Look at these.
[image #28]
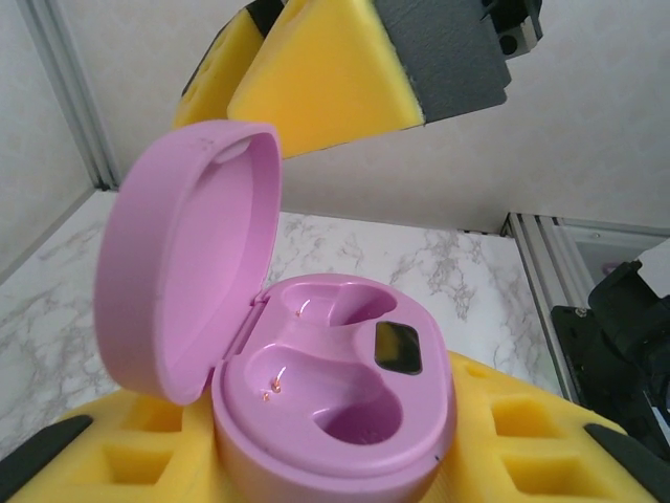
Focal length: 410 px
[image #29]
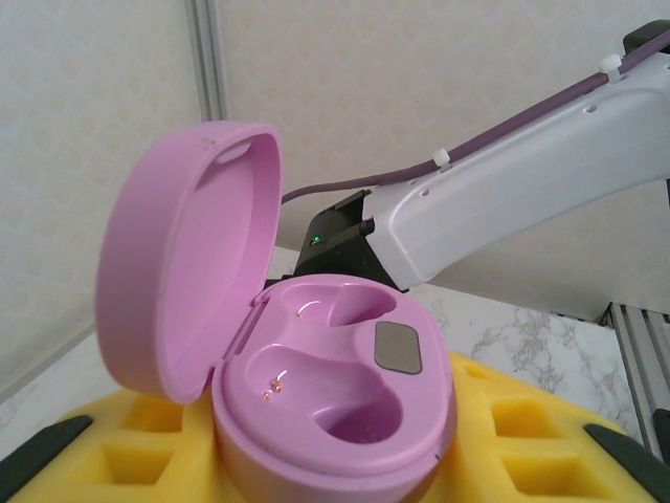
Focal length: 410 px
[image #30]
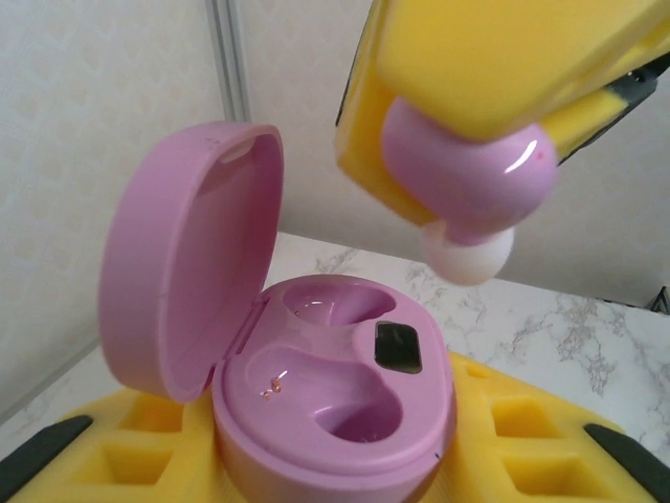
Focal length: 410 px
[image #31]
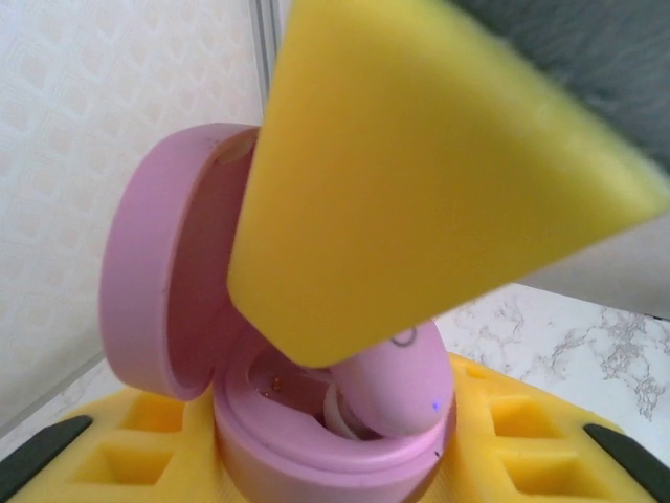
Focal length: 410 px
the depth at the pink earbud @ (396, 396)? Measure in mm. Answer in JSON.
{"estimate_mm": 52}
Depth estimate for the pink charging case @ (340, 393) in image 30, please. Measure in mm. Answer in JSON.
{"estimate_mm": 65}
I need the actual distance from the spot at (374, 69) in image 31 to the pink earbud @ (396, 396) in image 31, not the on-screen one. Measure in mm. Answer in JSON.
{"estimate_mm": 39}
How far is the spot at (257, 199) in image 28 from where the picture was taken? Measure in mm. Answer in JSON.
{"estimate_mm": 92}
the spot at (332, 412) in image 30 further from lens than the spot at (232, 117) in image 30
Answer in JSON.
{"estimate": false}
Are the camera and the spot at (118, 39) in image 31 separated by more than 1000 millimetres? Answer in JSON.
{"estimate": false}
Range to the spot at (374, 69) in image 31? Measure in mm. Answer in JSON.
{"estimate_mm": 30}
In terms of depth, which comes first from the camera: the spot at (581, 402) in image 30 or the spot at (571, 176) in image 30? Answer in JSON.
{"estimate": "spot at (581, 402) in image 30"}
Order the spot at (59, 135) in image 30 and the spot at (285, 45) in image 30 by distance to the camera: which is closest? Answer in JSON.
{"estimate": "spot at (59, 135) in image 30"}
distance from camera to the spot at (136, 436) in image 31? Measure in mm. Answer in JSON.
{"estimate_mm": 57}
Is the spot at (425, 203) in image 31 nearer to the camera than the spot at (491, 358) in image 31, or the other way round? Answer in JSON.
{"estimate": "spot at (425, 203) in image 31"}
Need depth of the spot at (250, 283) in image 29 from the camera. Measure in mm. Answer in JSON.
{"estimate_mm": 92}
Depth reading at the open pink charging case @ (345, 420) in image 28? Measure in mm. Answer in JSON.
{"estimate_mm": 64}
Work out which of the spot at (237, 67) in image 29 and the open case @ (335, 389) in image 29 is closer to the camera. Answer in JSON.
{"estimate": "open case @ (335, 389) in image 29"}
